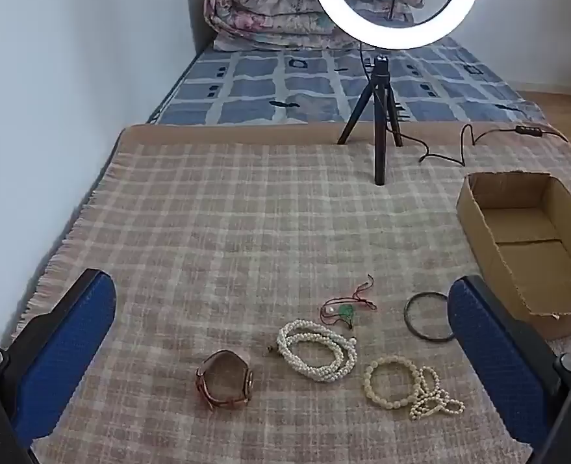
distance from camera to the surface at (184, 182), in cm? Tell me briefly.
In camera coordinates, the surface at (184, 182) has a depth of 63.7 centimeters.

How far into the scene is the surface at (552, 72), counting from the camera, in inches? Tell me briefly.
The surface at (552, 72) appears at a camera distance of 67.2 inches.

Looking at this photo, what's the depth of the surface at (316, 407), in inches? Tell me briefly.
The camera is separated from the surface at (316, 407) by 14.3 inches.

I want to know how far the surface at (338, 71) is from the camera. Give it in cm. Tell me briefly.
From the viewpoint of this photo, the surface at (338, 71) is 108.4 centimeters away.

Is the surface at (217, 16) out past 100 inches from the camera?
no

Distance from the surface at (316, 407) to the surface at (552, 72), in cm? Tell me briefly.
The estimated distance from the surface at (316, 407) to the surface at (552, 72) is 220.1 centimeters.

